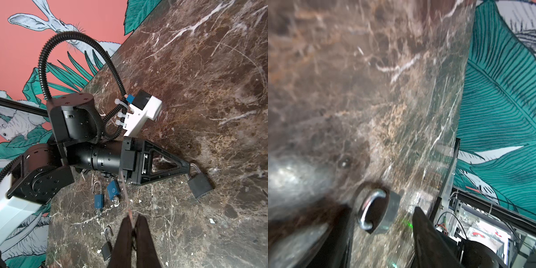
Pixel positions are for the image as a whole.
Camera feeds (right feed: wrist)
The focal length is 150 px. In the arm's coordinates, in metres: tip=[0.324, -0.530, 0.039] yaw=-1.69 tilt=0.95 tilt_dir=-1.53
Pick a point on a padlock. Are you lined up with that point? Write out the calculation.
Padlock: pixel (391, 215)
Going straight down, the gripper lands at: (367, 208)
Offset right in the image ~ 0.022 m
Offset up in the image ~ -0.021 m
Image right, in the arm's axes = (cos(yaw), sin(yaw)) = (cos(-1.69), sin(-1.69)) = (-0.119, -0.993)
Image up, in the arm's axes = (-sin(yaw), cos(yaw)) = (0.993, -0.119)
Move = offset right * image right + offset up * image up = 0.022 * (-0.119, -0.993) + (-0.021) * (0.993, -0.119) = (-0.023, -0.019) m
Target = tip + move = (0.324, -0.530) + (-0.023, -0.019) = (0.301, -0.549) m
Length of the move = sqrt((-0.023)**2 + (-0.019)**2) = 0.030 m
Lined up (within 0.02 m)? 0.030 >= 0.02, so no
